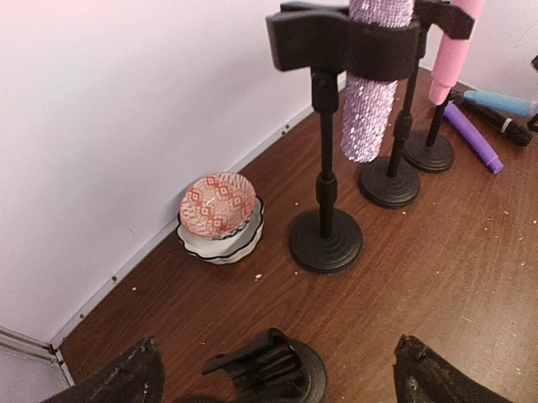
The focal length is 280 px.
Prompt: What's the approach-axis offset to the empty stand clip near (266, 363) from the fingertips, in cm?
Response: 3.2

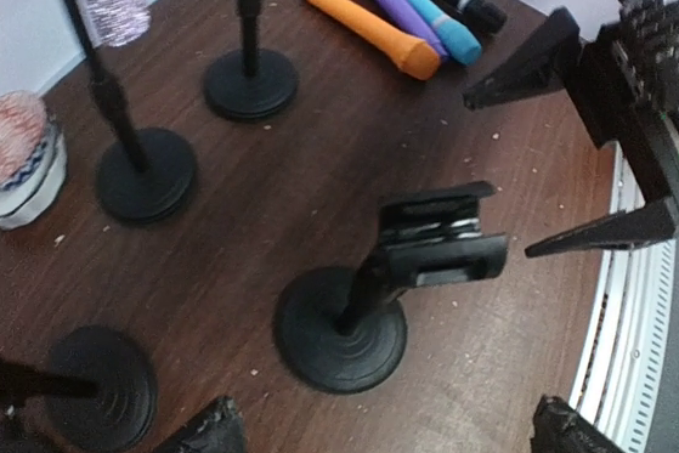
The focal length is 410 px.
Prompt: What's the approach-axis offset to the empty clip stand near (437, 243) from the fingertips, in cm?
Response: 7.8

